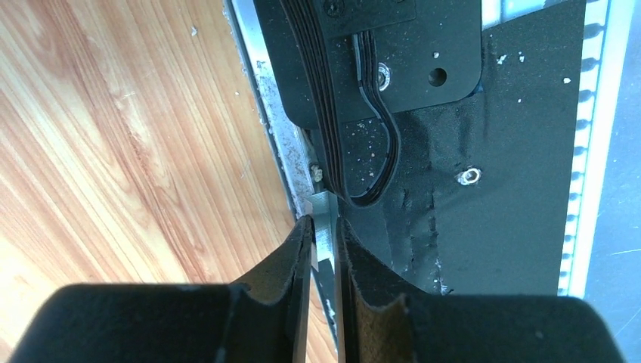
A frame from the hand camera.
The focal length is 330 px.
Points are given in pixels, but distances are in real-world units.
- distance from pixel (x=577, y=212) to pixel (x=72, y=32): 217 millimetres.
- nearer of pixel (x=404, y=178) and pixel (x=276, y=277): Pixel (x=276, y=277).
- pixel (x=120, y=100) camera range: 134 millimetres.
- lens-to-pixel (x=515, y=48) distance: 109 millimetres.
